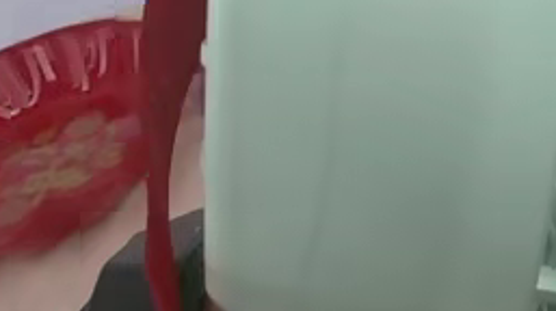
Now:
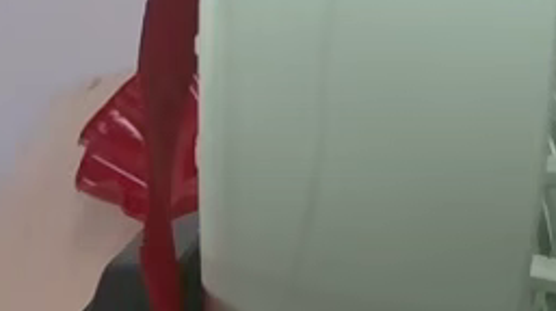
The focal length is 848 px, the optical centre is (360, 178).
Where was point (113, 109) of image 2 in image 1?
out of view
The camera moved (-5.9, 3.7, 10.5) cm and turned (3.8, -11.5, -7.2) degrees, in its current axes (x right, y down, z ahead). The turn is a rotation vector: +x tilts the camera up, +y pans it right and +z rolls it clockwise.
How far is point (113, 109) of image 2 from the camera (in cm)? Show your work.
Match in image 1: out of view, so can't triangulate
Depth: about 47.9 cm
